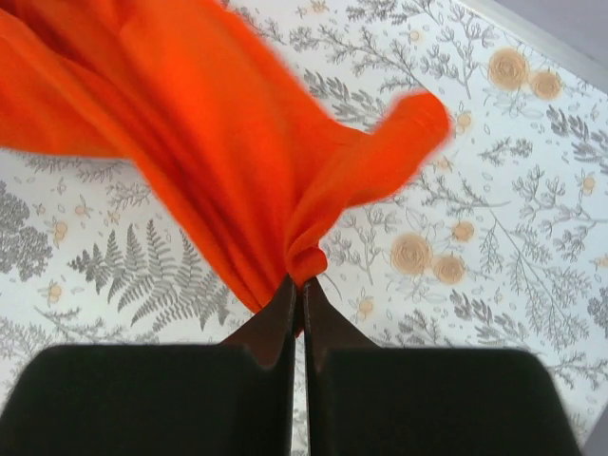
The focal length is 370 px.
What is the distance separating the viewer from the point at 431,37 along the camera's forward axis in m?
0.36

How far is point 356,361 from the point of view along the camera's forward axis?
1.31 inches

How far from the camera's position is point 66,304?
34.9 cm

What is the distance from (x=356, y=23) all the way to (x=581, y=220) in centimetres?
29.2

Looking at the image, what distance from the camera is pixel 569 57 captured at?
362 millimetres

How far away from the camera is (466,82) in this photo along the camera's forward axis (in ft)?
1.17

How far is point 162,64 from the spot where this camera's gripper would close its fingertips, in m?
0.19

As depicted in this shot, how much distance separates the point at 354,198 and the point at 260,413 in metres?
0.15

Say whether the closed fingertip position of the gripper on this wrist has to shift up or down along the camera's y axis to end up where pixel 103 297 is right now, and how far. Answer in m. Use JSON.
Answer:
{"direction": "down", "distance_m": 0.043}

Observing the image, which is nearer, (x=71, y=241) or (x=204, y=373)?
(x=204, y=373)

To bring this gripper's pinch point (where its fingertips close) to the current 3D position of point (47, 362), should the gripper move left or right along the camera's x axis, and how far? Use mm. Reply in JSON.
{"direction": "left", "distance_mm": 22}

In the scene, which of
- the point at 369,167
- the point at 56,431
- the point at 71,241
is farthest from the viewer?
the point at 71,241

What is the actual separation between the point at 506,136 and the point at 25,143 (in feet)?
1.45

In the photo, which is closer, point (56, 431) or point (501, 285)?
point (56, 431)

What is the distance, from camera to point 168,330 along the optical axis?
35.2 cm

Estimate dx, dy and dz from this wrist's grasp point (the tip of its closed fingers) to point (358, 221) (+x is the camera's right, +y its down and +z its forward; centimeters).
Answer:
(5.3, -2.9, 20.7)

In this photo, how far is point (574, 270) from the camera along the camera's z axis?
0.36m

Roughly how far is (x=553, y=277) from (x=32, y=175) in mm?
509

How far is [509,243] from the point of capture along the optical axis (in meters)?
0.36

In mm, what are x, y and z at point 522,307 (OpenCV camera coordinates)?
(213, 73, 362)

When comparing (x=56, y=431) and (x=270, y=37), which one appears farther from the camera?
(x=270, y=37)

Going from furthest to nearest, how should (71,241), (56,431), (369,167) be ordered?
1. (71,241)
2. (369,167)
3. (56,431)

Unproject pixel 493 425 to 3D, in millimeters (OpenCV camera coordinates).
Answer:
(15, 16, 30)

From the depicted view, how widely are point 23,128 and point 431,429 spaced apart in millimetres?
388

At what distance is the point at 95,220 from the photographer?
13.72 inches

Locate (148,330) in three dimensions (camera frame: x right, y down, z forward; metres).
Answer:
(-0.148, 0.093, 0.352)

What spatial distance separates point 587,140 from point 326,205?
0.33 metres
